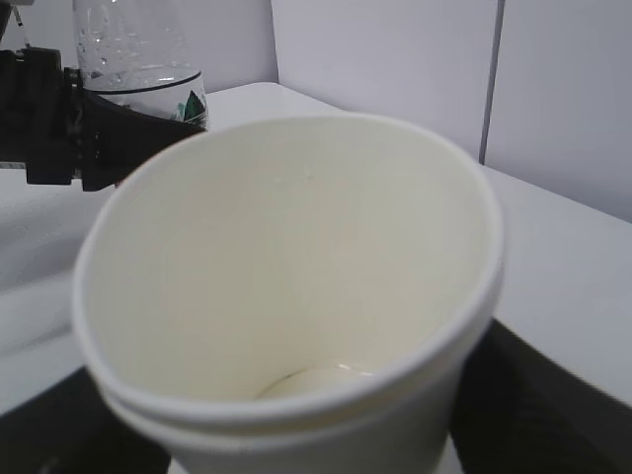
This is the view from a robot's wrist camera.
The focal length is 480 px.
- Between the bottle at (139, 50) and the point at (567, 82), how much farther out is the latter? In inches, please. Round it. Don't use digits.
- Four inches.
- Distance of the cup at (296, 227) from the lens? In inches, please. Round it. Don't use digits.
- Five inches.
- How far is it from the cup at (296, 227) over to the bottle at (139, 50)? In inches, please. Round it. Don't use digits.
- Eight inches.
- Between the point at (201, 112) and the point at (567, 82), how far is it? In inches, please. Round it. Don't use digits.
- Eleven inches.
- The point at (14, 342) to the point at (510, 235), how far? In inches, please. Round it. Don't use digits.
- Thirteen inches.
